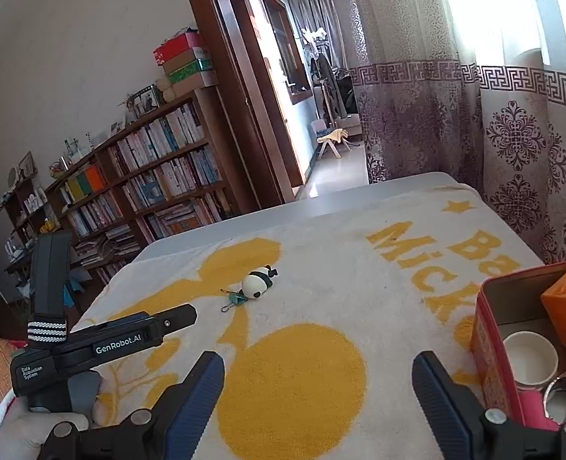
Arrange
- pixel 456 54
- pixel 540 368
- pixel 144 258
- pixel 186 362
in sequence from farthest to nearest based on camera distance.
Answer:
pixel 144 258, pixel 456 54, pixel 186 362, pixel 540 368

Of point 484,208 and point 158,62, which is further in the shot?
point 158,62

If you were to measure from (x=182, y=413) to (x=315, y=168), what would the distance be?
135.02 inches

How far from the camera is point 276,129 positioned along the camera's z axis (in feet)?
8.339

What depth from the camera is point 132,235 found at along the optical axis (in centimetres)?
187.0

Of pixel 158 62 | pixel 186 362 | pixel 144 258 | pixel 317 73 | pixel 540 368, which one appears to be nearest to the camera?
pixel 540 368

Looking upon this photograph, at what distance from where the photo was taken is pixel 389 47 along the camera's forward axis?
513mm

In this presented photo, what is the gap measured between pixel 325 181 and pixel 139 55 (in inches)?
81.48

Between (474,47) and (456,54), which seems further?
(456,54)

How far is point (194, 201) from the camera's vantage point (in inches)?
66.03

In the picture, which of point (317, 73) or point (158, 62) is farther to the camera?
point (317, 73)

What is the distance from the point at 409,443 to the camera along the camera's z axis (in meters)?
0.149

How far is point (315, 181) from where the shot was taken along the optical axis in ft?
9.948

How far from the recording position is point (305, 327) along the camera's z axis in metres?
0.297

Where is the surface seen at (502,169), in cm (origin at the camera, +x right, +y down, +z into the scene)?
(44.1, -14.4, 48.8)

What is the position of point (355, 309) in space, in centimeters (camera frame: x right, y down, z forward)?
(7.4, 8.2, 29.5)

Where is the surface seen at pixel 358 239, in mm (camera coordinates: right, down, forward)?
(108, 13, 422)

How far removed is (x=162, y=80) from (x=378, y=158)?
4.312 feet

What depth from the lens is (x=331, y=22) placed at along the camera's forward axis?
124.31 inches

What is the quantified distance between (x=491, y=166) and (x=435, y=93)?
0.196 m

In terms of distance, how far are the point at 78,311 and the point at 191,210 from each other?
1539 mm

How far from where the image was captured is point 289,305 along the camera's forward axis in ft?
1.112

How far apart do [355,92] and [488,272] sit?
571 millimetres
